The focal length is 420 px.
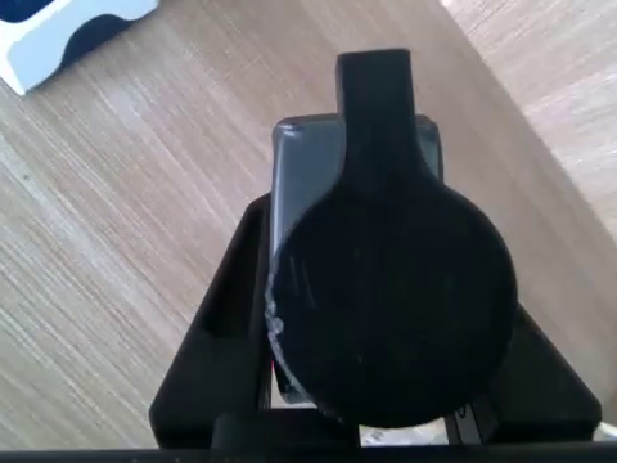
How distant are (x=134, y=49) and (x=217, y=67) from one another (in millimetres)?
51

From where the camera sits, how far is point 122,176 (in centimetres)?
24.0

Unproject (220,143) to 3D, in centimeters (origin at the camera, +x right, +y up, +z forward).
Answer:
(-5.5, 5.6, 26.3)

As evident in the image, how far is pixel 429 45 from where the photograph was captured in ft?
1.086

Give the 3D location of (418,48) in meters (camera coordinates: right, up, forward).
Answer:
(0.086, 0.144, 0.327)

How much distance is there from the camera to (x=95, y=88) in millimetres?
240

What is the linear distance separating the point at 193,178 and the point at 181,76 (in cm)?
6.5

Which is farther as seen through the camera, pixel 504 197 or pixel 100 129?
pixel 504 197

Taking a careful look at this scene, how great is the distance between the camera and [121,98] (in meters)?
0.245

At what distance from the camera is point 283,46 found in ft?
0.940

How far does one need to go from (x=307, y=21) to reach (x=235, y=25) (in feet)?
0.174

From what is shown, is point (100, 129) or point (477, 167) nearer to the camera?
point (100, 129)

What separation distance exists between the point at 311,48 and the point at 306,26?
0.64 inches

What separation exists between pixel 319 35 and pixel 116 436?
0.285 metres

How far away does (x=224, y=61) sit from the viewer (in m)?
0.270

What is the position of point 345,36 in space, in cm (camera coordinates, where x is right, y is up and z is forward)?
(2.7, 14.3, 30.5)

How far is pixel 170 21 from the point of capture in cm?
26.1

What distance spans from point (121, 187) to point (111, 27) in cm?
9.9

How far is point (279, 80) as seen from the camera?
282 mm

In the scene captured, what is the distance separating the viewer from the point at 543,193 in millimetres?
349
